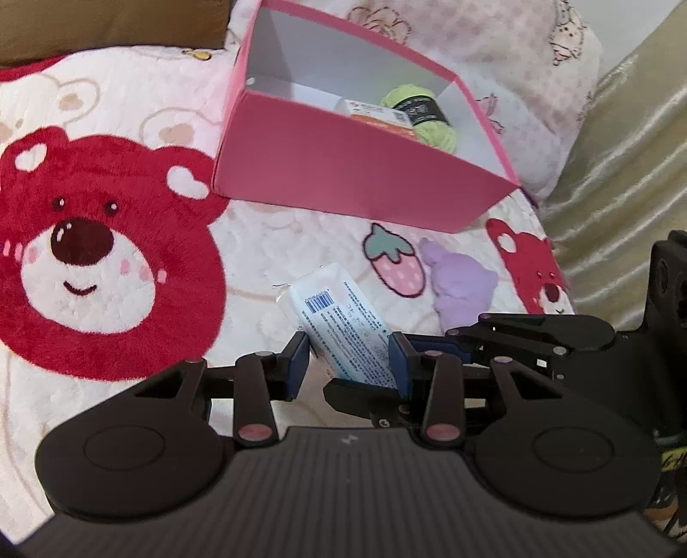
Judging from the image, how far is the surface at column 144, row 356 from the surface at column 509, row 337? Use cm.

21.6 cm

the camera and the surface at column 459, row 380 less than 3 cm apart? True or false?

False

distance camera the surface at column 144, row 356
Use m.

0.167 m

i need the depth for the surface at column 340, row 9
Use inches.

12.1 in

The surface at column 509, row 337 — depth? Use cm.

15.4 cm

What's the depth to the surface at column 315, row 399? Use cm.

20.9 cm

